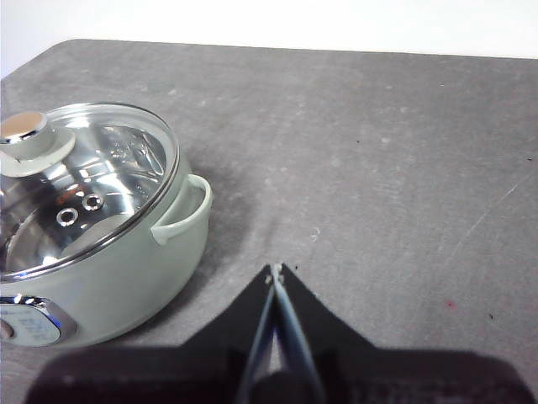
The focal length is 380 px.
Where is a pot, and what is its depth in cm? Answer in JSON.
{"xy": [105, 206], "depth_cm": 47.7}
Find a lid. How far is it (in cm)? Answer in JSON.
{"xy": [87, 167], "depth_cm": 44.6}
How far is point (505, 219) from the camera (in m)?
0.44
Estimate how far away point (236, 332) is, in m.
0.08
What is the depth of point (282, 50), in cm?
79.7
